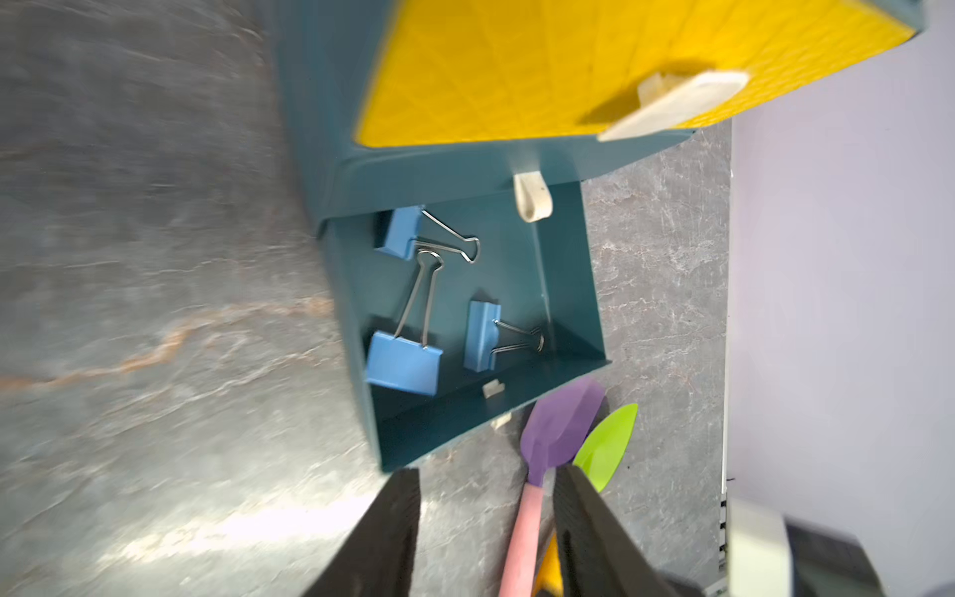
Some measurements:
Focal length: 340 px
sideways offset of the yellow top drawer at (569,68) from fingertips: 20 mm right
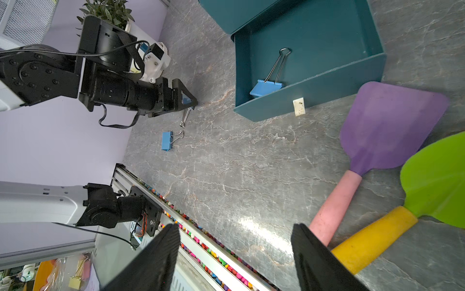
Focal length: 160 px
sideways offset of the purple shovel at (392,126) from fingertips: 174 mm right
